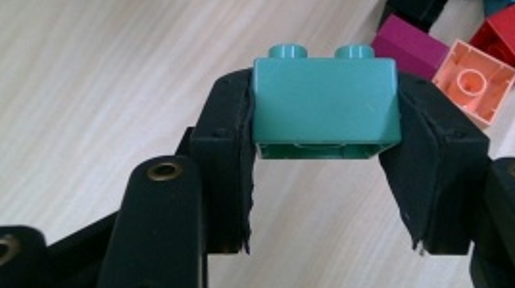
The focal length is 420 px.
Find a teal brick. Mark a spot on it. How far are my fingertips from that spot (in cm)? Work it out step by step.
Where the fingertips would meet: at (319, 112), depth ≈ 11.4 cm
Teal brick: at (323, 106), depth ≈ 9.5 cm
Ahead = object depth − fingertip depth = 9.5 − 11.4 = -1.9 cm
Right of the fingertips ≈ -0.1 cm
Down from the fingertips ≈ -0.2 cm
Straight-line distance = √(ahead² + right² + down²) = √((-1.9)² + (-0.1)² + (-0.2)²) = 1.9 cm
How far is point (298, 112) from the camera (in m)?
0.095
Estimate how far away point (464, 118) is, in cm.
8.1
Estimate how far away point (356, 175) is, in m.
0.205
